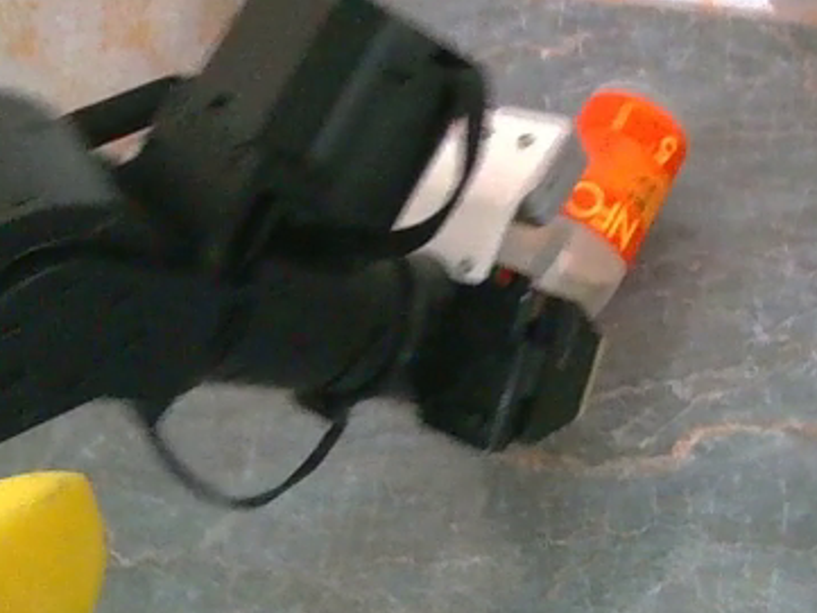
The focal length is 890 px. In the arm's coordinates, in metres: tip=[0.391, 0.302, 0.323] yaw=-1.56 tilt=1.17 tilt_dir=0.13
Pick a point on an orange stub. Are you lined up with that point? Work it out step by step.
Orange stub: at (623, 184)
Spot straight below the gripper: below the picture
Error right in the picture ≈ -0.025 m
Error up in the picture ≈ 0.224 m
Picture right, in the arm's axes = (cos(yaw), sin(yaw)) = (cos(-1.56), sin(-1.56)) = (0.011, -1.000)
Picture up, in the arm's axes = (-sin(yaw), cos(yaw)) = (1.000, 0.011)
Move = error right × picture right + error up × picture up = -0.025 × (0.011, -1.000) + 0.224 × (1.000, 0.011) = (0.224, 0.027) m
New position = tip + move = (0.391, 0.302) + (0.224, 0.027) = (0.615, 0.329) m
Length of the move = √(0.224² + 0.027²) = 0.226 m
Lined up (within 0.02 m)? 0.226 ≥ 0.02, so no
